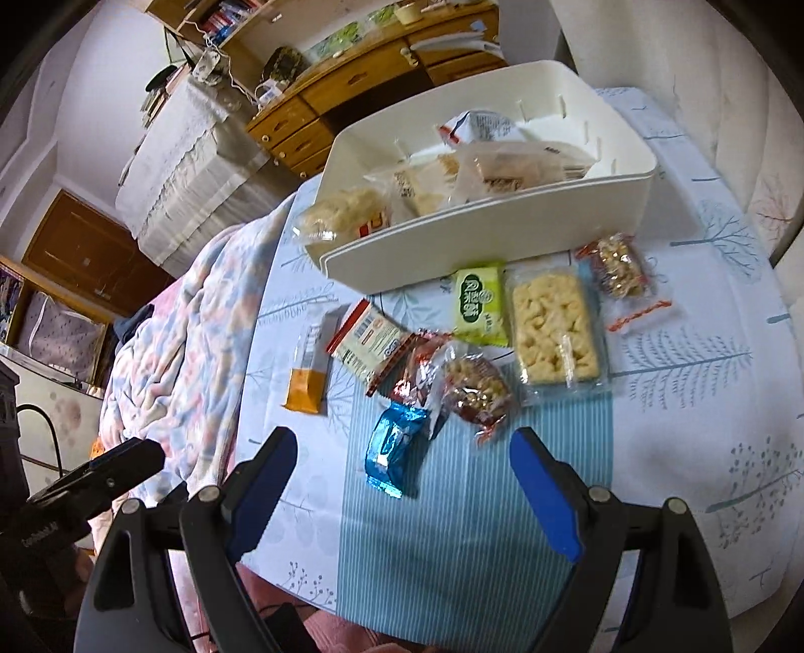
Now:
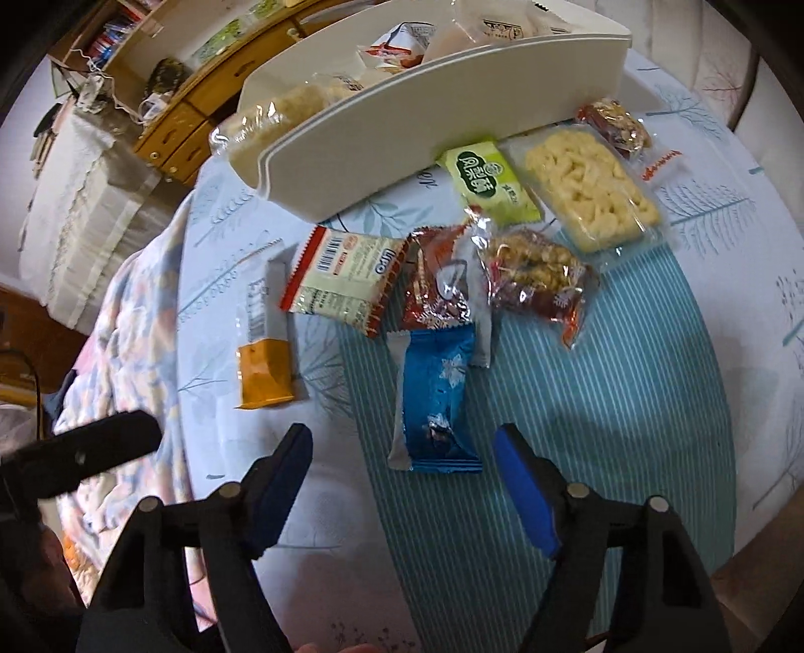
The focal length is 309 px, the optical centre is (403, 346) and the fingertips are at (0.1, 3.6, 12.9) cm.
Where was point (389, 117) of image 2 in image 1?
[413, 245]
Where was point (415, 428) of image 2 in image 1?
[371, 458]
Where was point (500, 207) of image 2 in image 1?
[476, 332]
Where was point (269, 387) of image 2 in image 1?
[305, 401]
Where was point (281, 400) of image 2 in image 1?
[310, 411]
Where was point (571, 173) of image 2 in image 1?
[535, 319]
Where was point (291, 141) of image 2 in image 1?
[342, 253]
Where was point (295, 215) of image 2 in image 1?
[349, 288]
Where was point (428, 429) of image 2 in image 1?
[376, 462]
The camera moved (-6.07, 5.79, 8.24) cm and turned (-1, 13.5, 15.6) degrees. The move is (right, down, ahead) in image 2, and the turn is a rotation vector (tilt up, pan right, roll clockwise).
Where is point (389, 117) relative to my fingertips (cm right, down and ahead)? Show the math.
In image 1: (413, 245)
Lens distortion: too large to triangulate
Depth by eye ≈ 14.3 cm
Right of the camera ≈ -0.8 cm
Down from the camera ≈ -13.3 cm
Offset = (right, down, depth) − fingertips = (-0.8, -13.3, 14.3) − (0.1, 3.6, 12.9) = (-0.9, -16.9, 1.4) cm
Between the fingers? no
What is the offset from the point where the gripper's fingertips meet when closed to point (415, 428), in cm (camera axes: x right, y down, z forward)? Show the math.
In image 1: (371, 458)
Lens distortion: small
Without the rotation = (371, 458) rotated by (1, -13.5, -15.6) degrees = (328, 471)
Shift in x = 328 − 415 = -87 px
Pixels from centre = 328 − 403 = -75 px
Depth = (focal length × move right − pixels from centre × move ahead) ÷ shift = (309 × (-6.07) − (-75) × 8.24) ÷ (-87) = (-1875.63 − (-618)) ÷ (-87) = -1257.63 ÷ (-87) = 14.5 cm
Right of the camera ≈ 0.6 cm
Down from the camera ≈ 4.0 cm
Offset = (right, down, depth) − fingertips = (0.6, 4.0, 14.5) − (0.1, 3.6, 12.9) = (0.5, 0.4, 1.6) cm
Between the fingers? maybe
